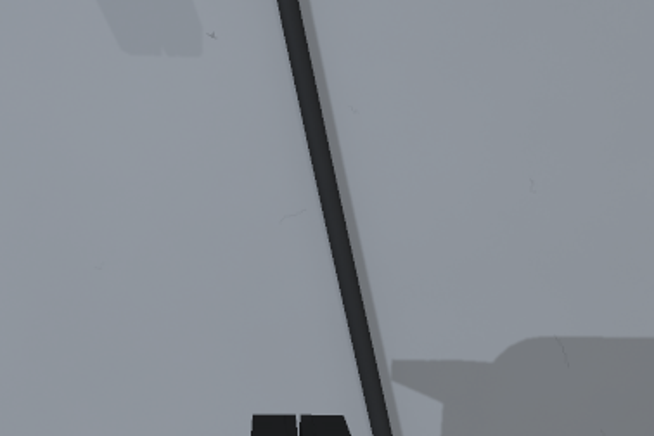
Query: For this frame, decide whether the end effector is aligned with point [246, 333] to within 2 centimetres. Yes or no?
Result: Yes.
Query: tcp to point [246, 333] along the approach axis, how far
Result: About 0.037 metres along the axis.
